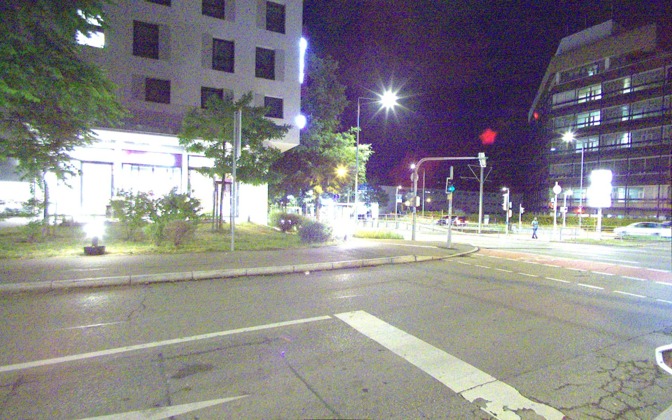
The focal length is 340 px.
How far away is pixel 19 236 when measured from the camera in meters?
9.57

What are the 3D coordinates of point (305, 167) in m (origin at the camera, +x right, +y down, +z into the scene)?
(-3.15, -4.17, 32.86)

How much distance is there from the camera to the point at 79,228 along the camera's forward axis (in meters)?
12.3

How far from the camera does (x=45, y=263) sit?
6672 mm

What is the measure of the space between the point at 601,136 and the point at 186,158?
2346 inches

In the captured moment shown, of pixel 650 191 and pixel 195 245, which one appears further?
pixel 650 191

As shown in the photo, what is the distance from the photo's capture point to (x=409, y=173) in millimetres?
22345

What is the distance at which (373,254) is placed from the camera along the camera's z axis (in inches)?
388

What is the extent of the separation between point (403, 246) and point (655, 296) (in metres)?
7.22

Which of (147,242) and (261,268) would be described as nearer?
(261,268)

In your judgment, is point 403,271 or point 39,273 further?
point 403,271

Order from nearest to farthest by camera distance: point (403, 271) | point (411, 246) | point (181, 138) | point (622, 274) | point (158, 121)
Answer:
point (403, 271) < point (622, 274) < point (411, 246) < point (181, 138) < point (158, 121)

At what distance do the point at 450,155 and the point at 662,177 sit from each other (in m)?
42.4

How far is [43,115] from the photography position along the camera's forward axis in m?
9.51

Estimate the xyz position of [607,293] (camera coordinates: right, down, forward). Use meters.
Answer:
(5.14, 1.49, 6.59)

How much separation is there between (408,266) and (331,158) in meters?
22.2

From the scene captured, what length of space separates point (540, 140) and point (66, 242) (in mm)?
72965

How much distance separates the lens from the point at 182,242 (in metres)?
10.1

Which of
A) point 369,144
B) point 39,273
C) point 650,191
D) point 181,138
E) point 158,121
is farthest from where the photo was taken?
point 650,191

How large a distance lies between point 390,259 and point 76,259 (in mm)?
7470

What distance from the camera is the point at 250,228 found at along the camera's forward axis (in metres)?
15.8

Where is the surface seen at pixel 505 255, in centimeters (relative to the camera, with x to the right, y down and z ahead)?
(585, 145, 1209)

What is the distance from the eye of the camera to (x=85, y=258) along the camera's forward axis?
24.1ft
